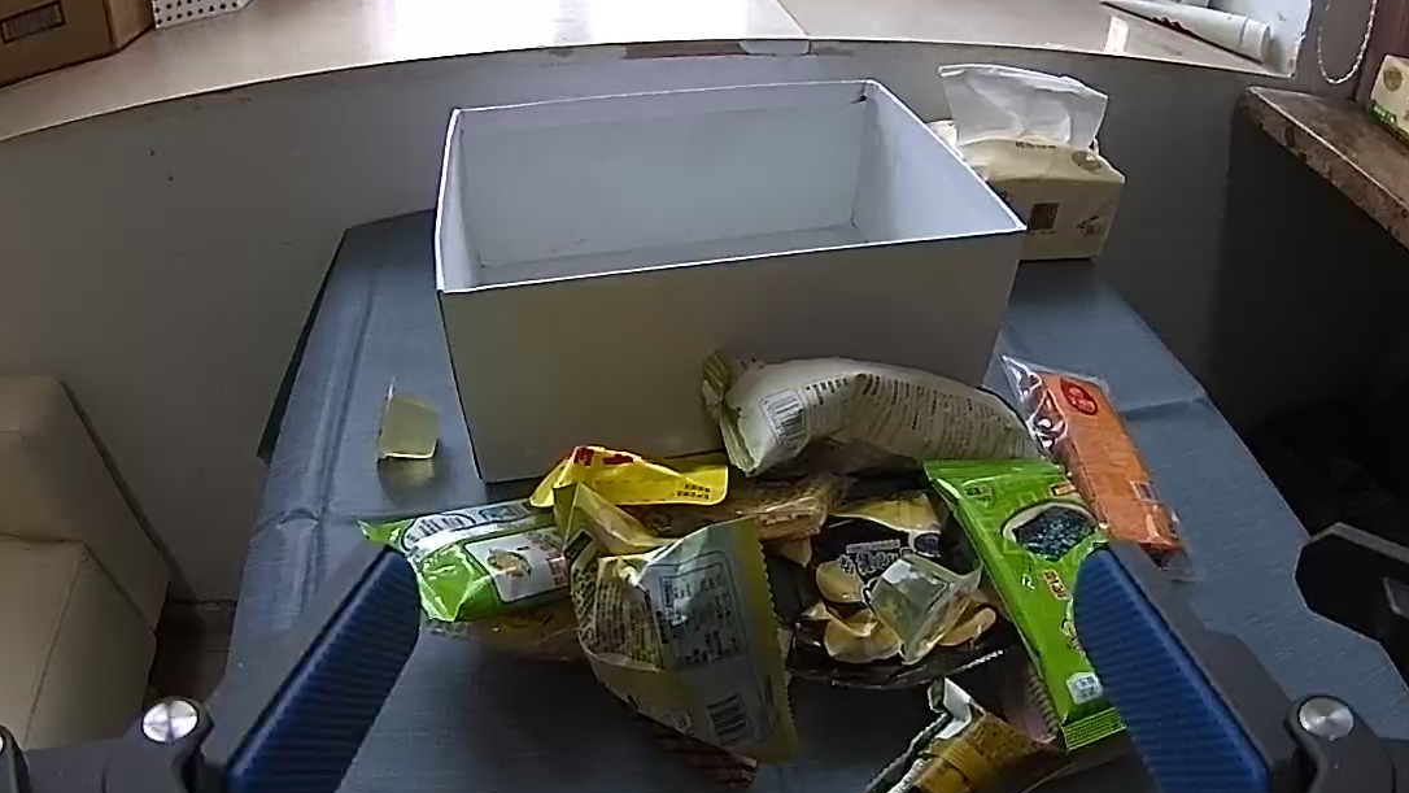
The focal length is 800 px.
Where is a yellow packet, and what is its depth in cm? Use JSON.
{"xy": [633, 482], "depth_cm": 30.3}
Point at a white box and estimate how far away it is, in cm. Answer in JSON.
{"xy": [611, 242], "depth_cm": 55.7}
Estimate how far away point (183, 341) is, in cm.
60.7
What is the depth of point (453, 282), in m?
0.37
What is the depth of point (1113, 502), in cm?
37.1
